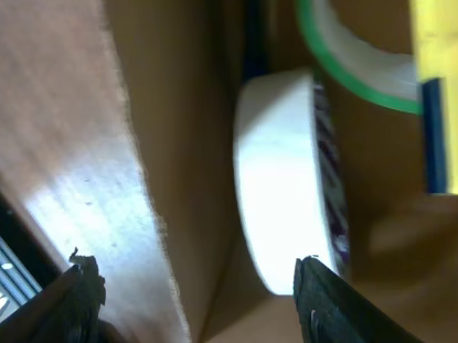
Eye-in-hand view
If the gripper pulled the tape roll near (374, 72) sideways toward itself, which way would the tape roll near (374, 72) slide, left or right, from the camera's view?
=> left
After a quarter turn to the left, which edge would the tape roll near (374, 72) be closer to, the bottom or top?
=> top
